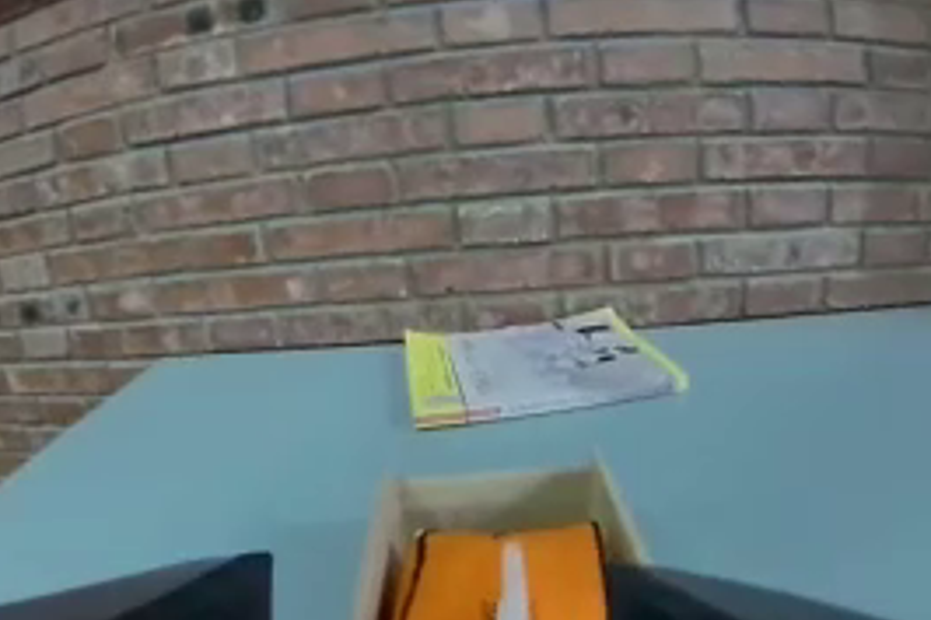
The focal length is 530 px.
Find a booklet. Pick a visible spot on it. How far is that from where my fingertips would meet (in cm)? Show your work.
Where the fingertips would meet: pixel (403, 560), depth ≈ 10.7 cm
Booklet: pixel (589, 359), depth ≈ 53.5 cm
Ahead = object depth − fingertip depth = 53.5 − 10.7 = 42.8 cm
Right of the fingertips ≈ 16.7 cm
Down from the fingertips ≈ -0.4 cm
Straight-line distance = √(ahead² + right² + down²) = √(42.8² + 16.7² + (-0.4)²) = 45.9 cm
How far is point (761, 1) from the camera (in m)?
0.521
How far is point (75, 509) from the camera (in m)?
0.376
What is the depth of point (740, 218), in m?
0.599
